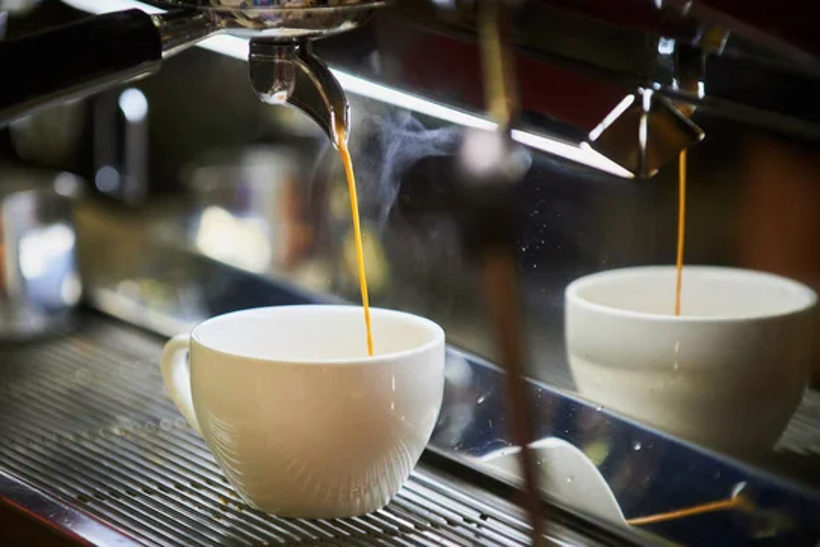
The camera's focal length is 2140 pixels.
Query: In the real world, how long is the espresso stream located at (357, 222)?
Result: 3 inches.
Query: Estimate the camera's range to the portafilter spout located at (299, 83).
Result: 27 inches.
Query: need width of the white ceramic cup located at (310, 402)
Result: 3 inches.
